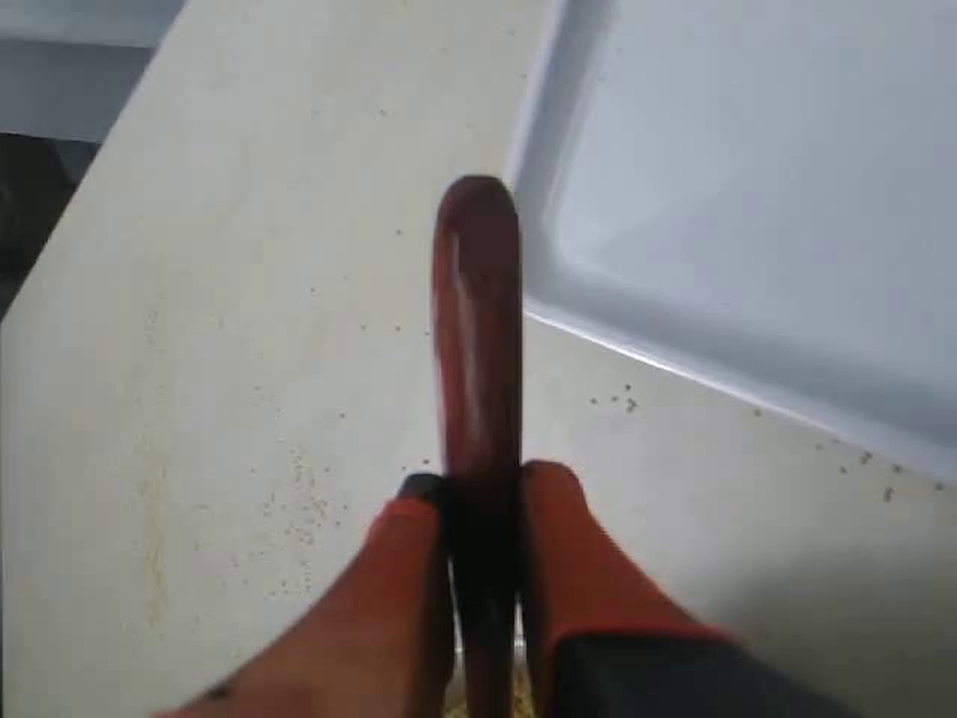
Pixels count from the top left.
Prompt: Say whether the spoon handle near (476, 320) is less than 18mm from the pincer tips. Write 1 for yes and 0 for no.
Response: 0

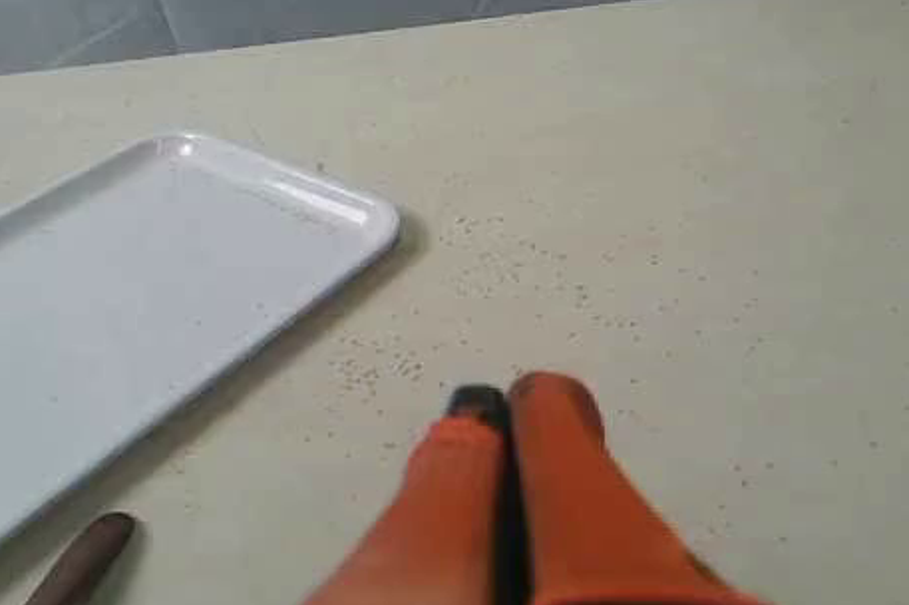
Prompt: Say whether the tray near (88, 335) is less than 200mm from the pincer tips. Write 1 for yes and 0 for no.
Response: 0

